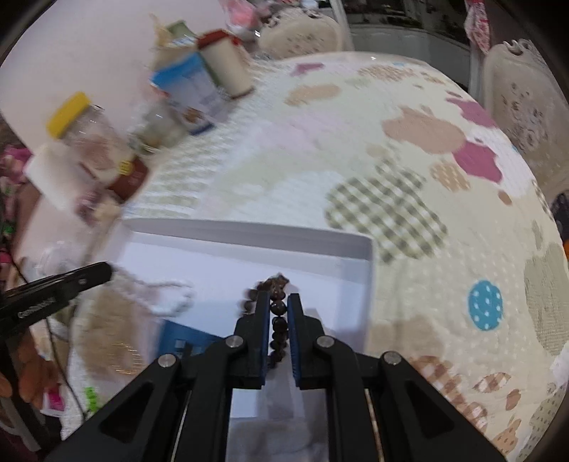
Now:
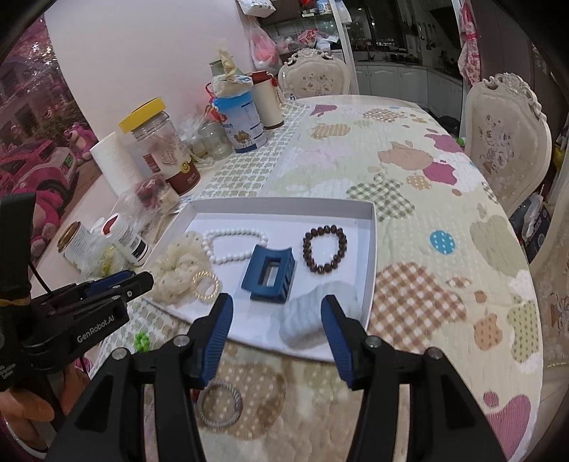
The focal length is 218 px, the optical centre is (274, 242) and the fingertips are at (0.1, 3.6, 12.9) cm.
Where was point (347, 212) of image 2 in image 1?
[325, 247]
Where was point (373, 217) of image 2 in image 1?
[371, 257]
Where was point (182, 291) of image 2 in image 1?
[99, 366]
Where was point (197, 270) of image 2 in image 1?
[113, 337]
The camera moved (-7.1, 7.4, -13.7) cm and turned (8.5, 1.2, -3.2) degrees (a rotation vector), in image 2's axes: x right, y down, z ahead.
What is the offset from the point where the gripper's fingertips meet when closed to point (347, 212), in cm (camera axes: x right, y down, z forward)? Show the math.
Match in image 1: (325, 247)
Lens distortion: small
Corrected for the turn = (325, 247) rotated by (-8.5, -1.2, 3.2) degrees = (320, 282)
Disparity in y = 282 − 212 = 70 px
Pixels from centre = 282 − 242 = 40 px
Depth = (focal length × move down − pixels from centre × move ahead) ÷ disparity = (218 × 7.4 − 40 × (-13.7)) ÷ 70 = (1613.2 − (-548)) ÷ 70 = 2161.2 ÷ 70 = 30.9 cm
Right of the camera ≈ 10.8 cm
Down from the camera ≈ -4.5 cm
From the fingertips = (right, down, depth) − fingertips = (10.8, -4.5, 30.9) − (0.1, 3.6, 12.9) = (10.7, -8.1, 18.0) cm
Would the fingertips close on that exact spot? no
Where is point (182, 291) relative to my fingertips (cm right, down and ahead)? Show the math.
Match in image 1: (99, 366)
Lens distortion: too large to triangulate
Depth by eye ≈ 27.4 cm
Right of the camera ≈ -12.6 cm
Down from the camera ≈ 6.7 cm
From the fingertips = (right, down, depth) − fingertips = (-12.6, 6.7, 27.4) − (0.1, 3.6, 12.9) = (-12.7, 3.1, 14.5) cm
Would the fingertips close on that exact spot? no
